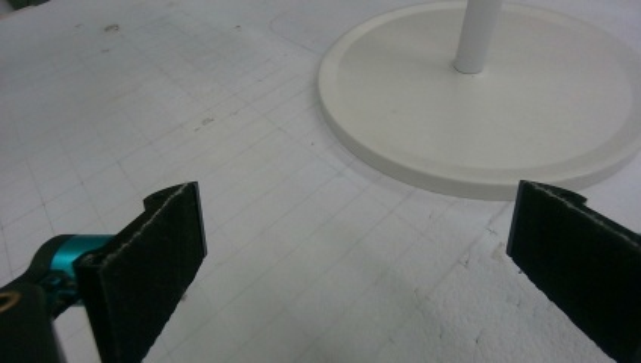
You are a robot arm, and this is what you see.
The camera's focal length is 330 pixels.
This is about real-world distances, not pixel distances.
A straight line from the point at x=454, y=41 to the point at x=555, y=292 would be 21.7 centimeters long.
A straight line from the point at x=371, y=298 to the point at x=238, y=38 would be 27.3 centimeters long.
A straight line from the point at x=622, y=328 to the point at x=86, y=195 would be 24.7 centimeters long.
